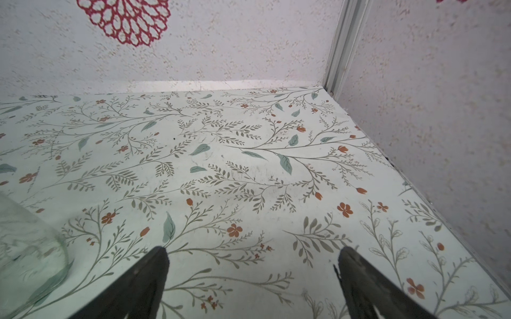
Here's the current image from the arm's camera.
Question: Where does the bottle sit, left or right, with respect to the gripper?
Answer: left

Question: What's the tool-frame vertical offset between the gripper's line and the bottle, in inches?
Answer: down by 2.6 inches

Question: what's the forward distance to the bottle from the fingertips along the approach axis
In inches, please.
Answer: 1.6 inches

